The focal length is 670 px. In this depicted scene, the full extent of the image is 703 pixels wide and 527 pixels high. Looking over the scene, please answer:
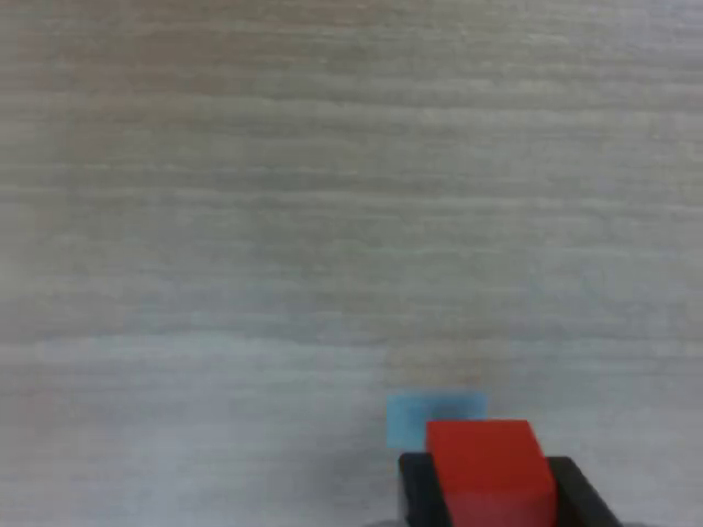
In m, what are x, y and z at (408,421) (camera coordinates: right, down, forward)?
(0.016, 0.043, 0.185)

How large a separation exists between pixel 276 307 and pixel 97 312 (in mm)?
44

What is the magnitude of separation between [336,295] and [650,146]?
8.2cm

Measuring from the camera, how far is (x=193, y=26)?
14.2cm

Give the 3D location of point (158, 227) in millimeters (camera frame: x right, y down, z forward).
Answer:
(-45, -9, 159)

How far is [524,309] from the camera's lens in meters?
0.173

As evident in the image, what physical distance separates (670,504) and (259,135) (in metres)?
0.161

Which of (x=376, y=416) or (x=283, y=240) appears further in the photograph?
(x=376, y=416)

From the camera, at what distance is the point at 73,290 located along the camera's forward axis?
0.165m

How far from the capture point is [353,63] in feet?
0.479

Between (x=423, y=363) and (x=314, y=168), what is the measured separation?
0.061m

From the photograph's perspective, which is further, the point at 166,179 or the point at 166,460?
the point at 166,460

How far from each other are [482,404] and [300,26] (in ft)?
0.356

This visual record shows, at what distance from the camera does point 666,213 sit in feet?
0.539

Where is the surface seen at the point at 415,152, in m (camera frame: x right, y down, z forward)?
(0.015, -0.026, 0.155)

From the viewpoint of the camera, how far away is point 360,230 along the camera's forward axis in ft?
0.532

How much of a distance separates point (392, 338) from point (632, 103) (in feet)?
0.261

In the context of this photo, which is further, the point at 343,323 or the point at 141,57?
the point at 343,323

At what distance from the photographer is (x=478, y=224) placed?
163mm

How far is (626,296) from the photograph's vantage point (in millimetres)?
173

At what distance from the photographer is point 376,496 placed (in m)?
0.195
